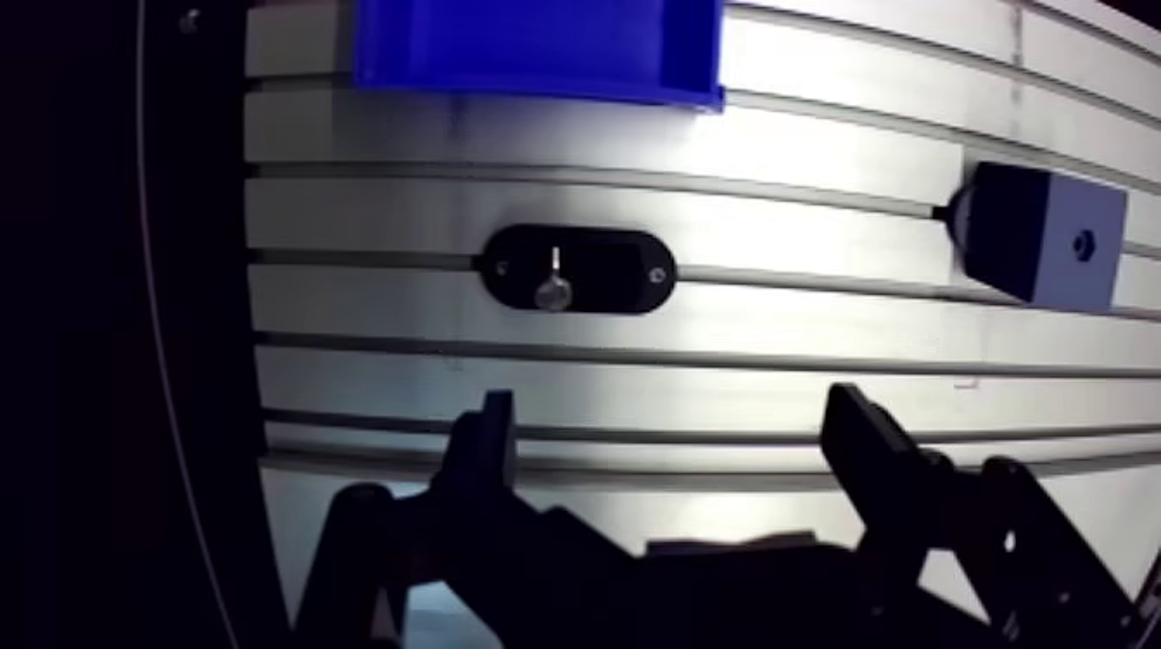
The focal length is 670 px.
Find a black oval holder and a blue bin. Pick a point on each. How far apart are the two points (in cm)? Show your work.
Black oval holder: at (605, 270), depth: about 34.7 cm
Blue bin: at (534, 47), depth: about 32.6 cm
Gap across the image: about 12.3 cm
Depth gap = 34.7 - 32.6 = 2.1 cm
Total distance = sqrt(gap across the image^2 + depth gap^2) = sqrt(12.3^2 + 2.1^2) = 12.5 cm
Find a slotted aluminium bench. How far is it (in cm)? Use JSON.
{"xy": [691, 371], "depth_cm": 37.7}
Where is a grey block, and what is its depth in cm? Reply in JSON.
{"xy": [1020, 233], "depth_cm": 30.3}
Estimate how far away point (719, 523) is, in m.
0.392
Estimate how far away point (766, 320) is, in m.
0.369
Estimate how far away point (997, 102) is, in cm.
33.0
